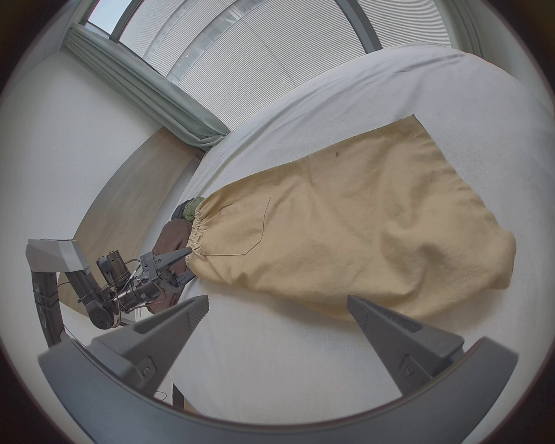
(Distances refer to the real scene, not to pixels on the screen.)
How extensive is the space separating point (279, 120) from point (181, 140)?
1068mm

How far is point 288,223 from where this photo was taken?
204 mm

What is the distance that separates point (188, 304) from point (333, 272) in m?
0.114

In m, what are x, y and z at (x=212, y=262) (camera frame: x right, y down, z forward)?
(-0.109, 0.068, 0.236)

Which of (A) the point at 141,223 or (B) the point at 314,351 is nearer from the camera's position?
(B) the point at 314,351

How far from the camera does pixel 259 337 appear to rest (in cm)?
16.3

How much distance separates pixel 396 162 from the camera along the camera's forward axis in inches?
5.95

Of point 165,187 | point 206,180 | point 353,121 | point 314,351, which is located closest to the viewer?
point 314,351

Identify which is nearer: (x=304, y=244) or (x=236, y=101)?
(x=304, y=244)

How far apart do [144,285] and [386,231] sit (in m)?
0.395

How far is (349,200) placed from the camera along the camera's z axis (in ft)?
0.576

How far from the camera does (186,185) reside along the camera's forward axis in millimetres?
1096

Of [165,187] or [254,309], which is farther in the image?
[165,187]

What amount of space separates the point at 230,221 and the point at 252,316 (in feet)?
0.548

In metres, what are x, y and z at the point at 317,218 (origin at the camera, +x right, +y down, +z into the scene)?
(0.050, -0.005, 0.183)

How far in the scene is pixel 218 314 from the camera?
223 mm

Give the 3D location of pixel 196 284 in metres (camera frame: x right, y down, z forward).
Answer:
(-0.191, 0.146, 0.312)

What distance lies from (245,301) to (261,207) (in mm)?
150

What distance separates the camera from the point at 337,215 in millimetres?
173

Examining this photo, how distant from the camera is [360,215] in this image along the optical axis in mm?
159

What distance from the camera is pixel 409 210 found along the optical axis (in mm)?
121

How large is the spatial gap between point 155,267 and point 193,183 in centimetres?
76.9

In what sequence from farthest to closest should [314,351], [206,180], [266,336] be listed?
[206,180] → [266,336] → [314,351]
